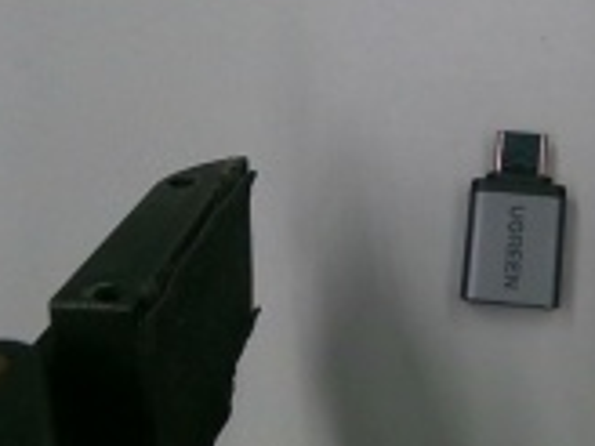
Determine whether the point at (538, 157) is positioned farther from the camera than the point at (74, 96). Return a boolean. Answer: false
Determine whether the point at (23, 146) is positioned farther from the camera than the point at (462, 291). Return a boolean. Answer: true
Determine whether the point at (19, 320) is positioned farther from the camera than the point at (495, 219). Return a boolean. Answer: true
Tell me the distance from the viewpoint to the point at (477, 103). Report lengths in inches. Answer: It's 4.9 inches away.
How much distance lies between the point at (477, 103) and the point at (538, 157), point to point? Report lengths in inches. Answer: Straight line: 0.5 inches.
